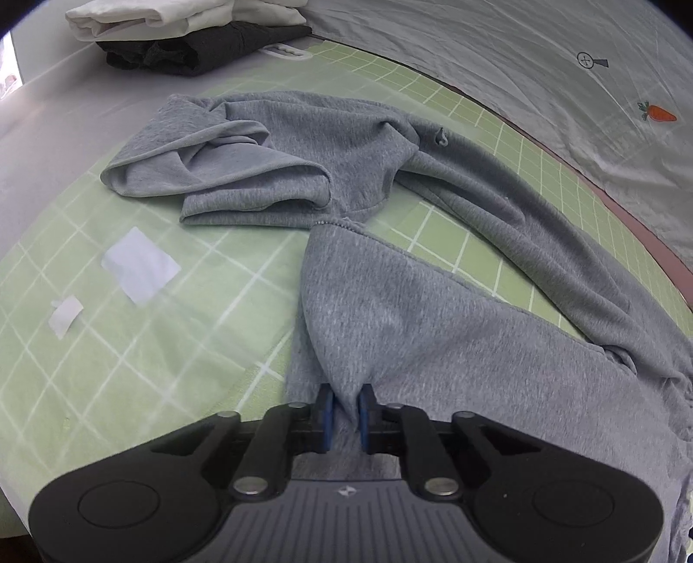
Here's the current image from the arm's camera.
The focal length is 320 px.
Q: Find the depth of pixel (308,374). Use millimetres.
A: 173 millimetres.
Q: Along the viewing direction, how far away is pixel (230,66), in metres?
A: 0.322 metres.
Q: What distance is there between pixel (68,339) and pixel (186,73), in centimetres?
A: 35.6 centimetres.
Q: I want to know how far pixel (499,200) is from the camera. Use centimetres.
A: 26.2 centimetres.
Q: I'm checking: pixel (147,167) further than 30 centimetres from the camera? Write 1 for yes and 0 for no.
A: 0
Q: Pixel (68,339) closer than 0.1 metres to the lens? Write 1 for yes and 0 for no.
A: 0
